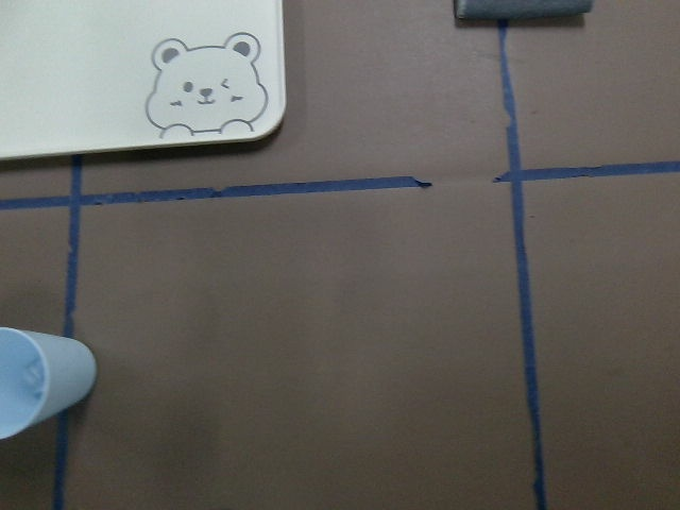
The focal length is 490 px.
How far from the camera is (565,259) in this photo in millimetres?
417

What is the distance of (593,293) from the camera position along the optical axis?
41.2 centimetres

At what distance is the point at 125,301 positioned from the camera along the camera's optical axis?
0.428 metres

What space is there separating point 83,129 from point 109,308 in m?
0.168

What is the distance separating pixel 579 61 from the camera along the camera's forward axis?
441 mm

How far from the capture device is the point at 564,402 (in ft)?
1.314

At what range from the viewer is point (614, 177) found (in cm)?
42.5

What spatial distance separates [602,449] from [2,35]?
2.153 feet

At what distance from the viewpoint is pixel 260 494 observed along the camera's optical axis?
0.400 metres

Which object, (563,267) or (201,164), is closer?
(563,267)

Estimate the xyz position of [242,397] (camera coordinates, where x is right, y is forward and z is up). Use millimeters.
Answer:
(-83, 412, -121)

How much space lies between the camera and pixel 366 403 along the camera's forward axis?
0.408 m

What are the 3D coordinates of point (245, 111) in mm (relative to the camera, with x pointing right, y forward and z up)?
(-87, 447, 130)

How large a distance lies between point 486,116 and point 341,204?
15.1cm

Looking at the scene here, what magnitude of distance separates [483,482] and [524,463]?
0.036m

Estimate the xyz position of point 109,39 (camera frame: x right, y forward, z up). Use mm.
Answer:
(-219, 465, 203)

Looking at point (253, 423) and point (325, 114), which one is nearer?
point (253, 423)

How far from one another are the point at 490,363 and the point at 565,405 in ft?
0.223

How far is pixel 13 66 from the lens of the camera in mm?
465

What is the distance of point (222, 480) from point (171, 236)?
0.692 ft
